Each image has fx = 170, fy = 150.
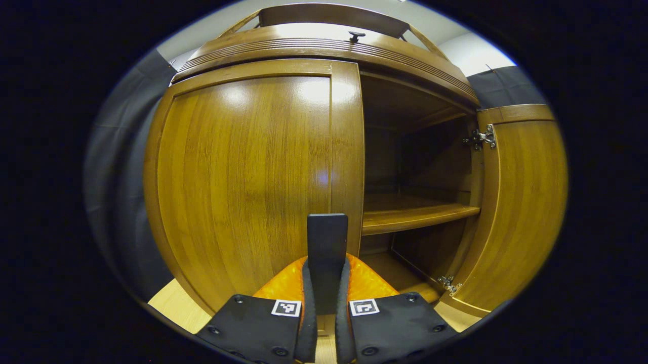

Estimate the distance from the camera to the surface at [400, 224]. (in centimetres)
about 18.6 centimetres
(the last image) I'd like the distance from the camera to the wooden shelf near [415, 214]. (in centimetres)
about 22.2 centimetres
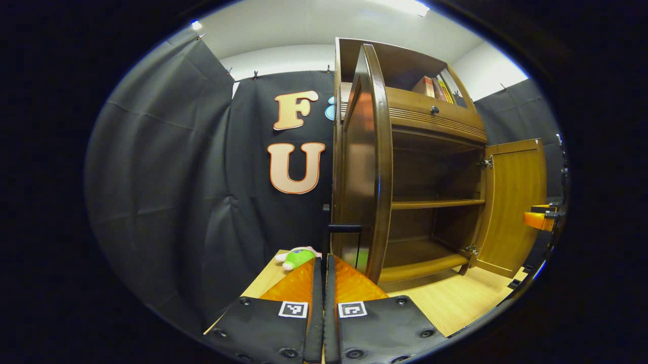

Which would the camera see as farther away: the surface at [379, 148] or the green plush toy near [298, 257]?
the green plush toy near [298, 257]
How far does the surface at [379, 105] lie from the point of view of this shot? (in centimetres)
about 12.9 centimetres
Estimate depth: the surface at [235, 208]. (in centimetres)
about 81.6 centimetres
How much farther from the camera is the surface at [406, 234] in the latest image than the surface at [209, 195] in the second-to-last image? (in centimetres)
58.1 centimetres
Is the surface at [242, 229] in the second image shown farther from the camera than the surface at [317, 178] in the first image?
yep
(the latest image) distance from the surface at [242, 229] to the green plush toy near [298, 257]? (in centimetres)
about 44.7 centimetres
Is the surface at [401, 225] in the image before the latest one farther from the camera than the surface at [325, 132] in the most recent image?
nope
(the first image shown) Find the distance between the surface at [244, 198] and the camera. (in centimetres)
about 14.4 centimetres
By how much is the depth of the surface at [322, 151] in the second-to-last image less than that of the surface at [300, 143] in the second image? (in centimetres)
73.8 centimetres
